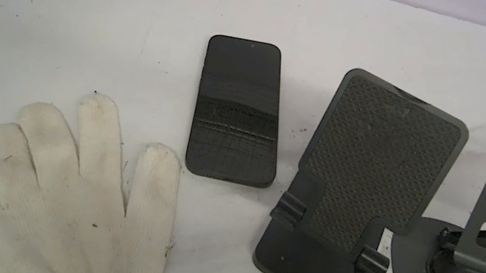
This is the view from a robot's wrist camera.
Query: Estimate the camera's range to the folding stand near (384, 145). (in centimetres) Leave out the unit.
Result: 23.9
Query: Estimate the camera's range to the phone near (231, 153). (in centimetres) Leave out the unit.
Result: 33.7
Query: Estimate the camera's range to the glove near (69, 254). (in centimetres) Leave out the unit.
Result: 26.7
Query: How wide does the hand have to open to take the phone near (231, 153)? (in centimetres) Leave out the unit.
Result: 7.2
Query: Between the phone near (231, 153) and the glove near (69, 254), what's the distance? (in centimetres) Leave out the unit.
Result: 13.8
